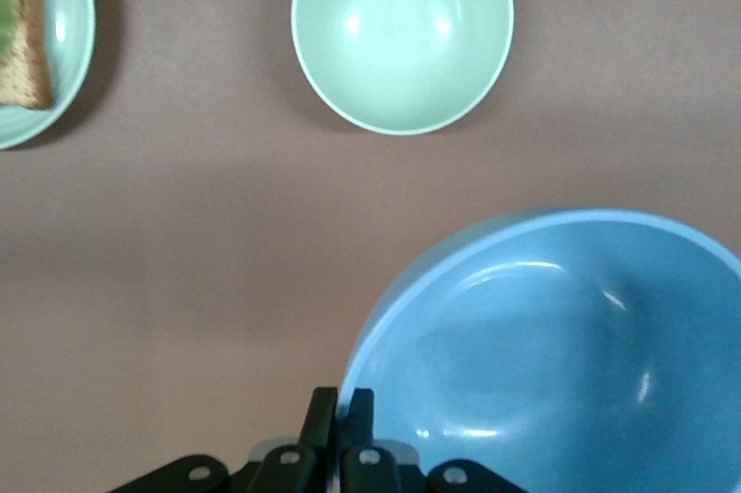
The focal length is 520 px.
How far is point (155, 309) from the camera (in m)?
0.42
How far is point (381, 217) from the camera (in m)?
0.41
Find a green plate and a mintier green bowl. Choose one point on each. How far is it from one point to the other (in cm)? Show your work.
Green plate: at (71, 43), depth ≈ 35.1 cm
Mintier green bowl: at (400, 21), depth ≈ 35.7 cm
Offset in the image plane ≈ 22.7 cm
Depth offset = 35.7 - 35.1 = 0.6 cm
Distance = √(offset in the image plane² + depth offset²) = √(22.7² + 0.6²) = 22.7 cm
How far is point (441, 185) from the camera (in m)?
0.40
